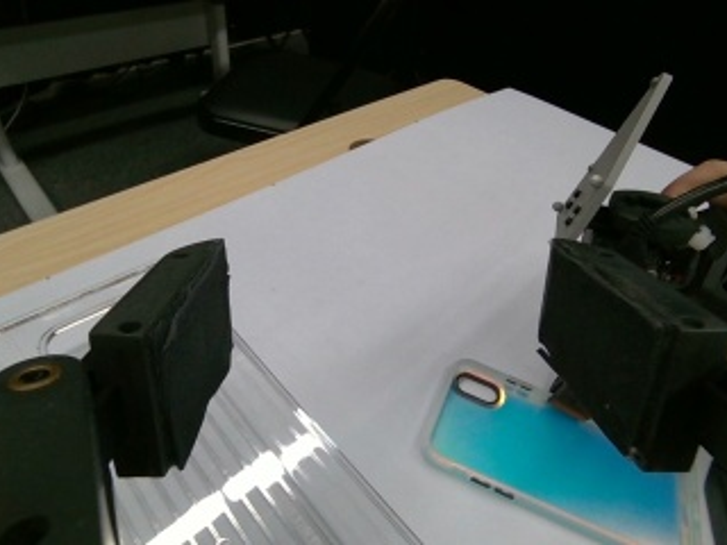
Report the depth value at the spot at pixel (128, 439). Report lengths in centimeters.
approx. 7.3 centimeters

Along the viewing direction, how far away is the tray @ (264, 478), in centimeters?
approx. 26.5 centimeters

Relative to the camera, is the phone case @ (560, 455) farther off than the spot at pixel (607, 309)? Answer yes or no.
yes

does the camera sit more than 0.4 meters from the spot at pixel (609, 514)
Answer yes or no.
no

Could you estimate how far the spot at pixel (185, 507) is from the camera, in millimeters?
approx. 250 millimeters

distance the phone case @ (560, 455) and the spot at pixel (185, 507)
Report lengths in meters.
approx. 0.212 meters

